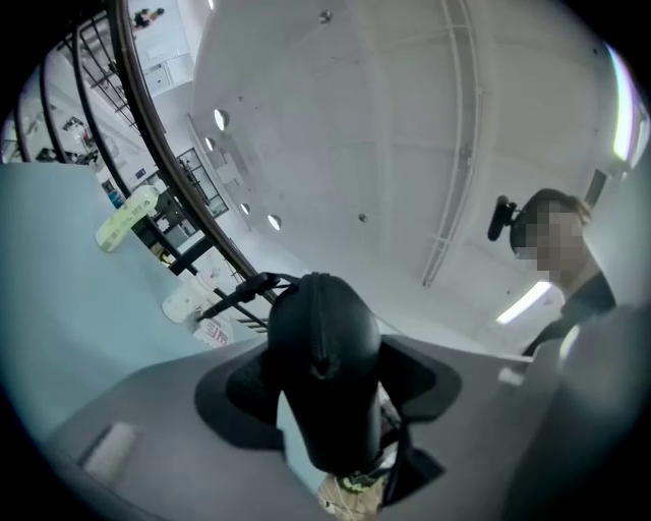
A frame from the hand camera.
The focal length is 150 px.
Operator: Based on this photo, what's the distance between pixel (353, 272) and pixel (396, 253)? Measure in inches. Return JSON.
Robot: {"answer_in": 48.2}
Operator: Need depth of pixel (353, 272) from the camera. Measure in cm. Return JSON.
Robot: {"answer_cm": 413.9}
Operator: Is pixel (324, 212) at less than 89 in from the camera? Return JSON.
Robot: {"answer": false}
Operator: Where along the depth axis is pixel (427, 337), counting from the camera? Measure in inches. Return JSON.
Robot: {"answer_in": 104.4}
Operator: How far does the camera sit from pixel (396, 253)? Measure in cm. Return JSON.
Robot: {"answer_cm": 366.2}
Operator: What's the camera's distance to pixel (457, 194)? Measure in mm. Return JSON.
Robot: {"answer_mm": 1812}
